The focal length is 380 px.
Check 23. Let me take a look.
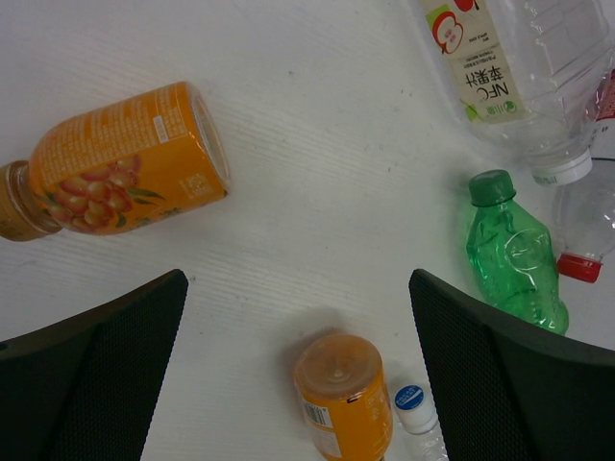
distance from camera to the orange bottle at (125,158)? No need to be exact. 17 cm.
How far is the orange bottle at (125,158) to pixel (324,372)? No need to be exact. 18 cm.
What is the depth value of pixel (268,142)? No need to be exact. 25 cm.
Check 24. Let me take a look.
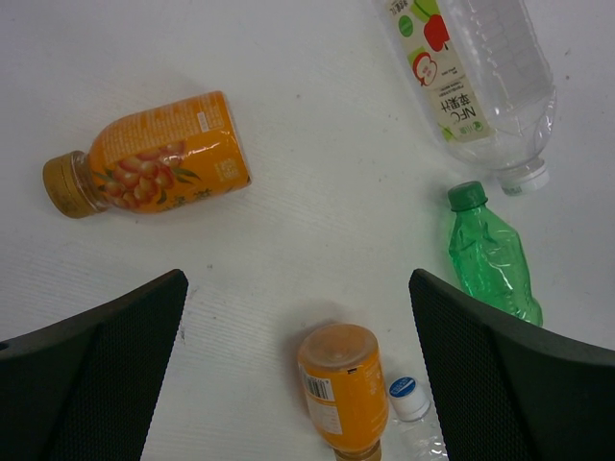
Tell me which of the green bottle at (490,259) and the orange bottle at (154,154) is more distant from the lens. The green bottle.
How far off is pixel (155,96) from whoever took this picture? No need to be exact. 26 cm.
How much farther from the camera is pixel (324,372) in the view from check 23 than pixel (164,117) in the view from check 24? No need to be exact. 4 cm.
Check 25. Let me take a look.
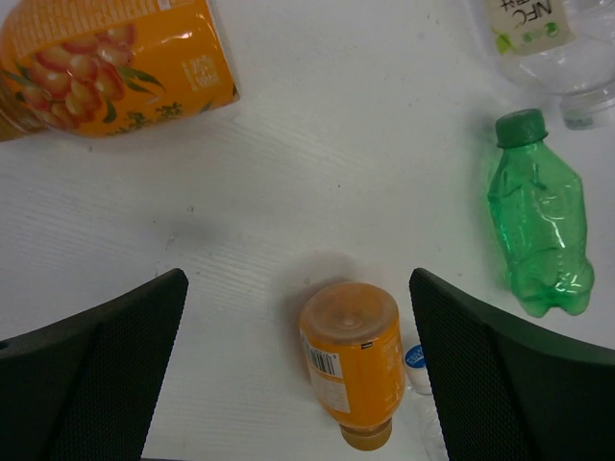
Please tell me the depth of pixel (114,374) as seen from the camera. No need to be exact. 10 cm.
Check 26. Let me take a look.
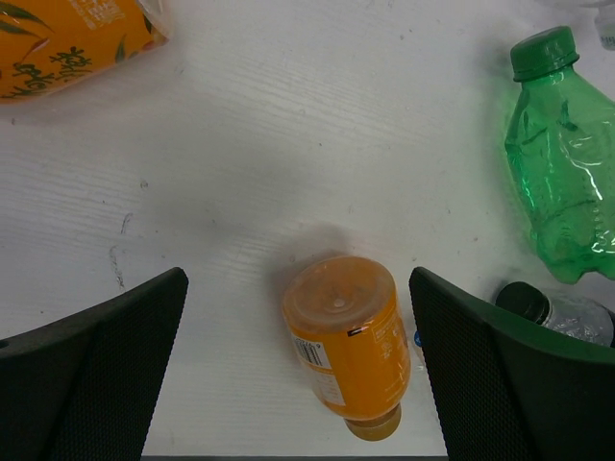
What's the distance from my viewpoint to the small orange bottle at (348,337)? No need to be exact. 18 cm.
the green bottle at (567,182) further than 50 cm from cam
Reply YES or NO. NO.
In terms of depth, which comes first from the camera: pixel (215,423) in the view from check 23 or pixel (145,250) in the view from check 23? Pixel (145,250) in the view from check 23.
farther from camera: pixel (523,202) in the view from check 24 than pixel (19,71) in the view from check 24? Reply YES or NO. YES.
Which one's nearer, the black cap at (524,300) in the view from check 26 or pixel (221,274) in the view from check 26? Pixel (221,274) in the view from check 26.
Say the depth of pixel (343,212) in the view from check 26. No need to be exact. 23 cm.
